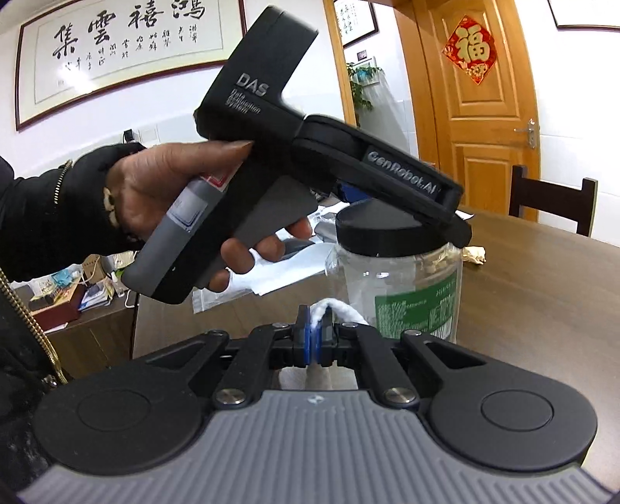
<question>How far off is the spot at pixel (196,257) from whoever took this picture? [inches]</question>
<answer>approx. 6.6 inches</answer>
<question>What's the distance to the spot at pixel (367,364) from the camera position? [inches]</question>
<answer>approx. 3.0 inches</answer>
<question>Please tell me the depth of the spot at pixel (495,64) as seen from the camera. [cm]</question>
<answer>approx. 131.5 centimeters</answer>
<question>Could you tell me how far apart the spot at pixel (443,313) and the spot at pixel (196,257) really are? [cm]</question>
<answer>approx. 16.9 centimeters</answer>
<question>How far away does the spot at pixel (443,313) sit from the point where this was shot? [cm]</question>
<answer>approx. 18.5 centimeters</answer>
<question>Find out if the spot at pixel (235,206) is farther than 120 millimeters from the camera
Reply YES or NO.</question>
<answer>YES</answer>
